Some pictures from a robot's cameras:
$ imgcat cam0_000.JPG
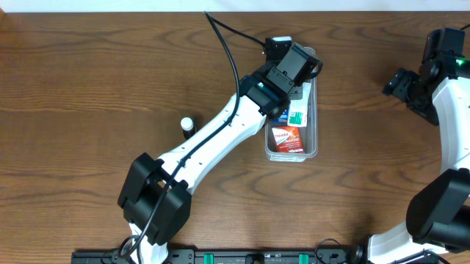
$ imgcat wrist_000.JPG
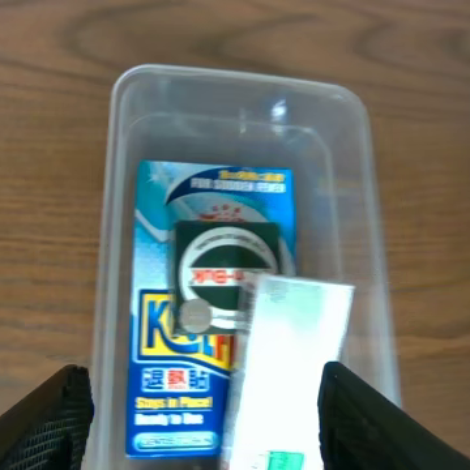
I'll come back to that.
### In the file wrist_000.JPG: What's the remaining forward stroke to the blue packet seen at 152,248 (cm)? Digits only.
14.9

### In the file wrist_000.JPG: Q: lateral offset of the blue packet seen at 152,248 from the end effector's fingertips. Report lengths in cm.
left 2.5

